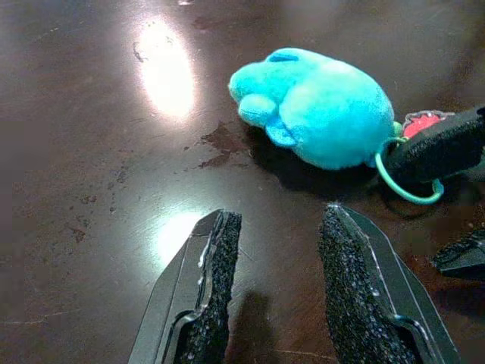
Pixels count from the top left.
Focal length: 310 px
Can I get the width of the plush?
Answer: Best guess: 5.5 cm.
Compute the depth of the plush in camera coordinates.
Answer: About 15.9 cm from the camera.
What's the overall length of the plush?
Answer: around 9.2 cm
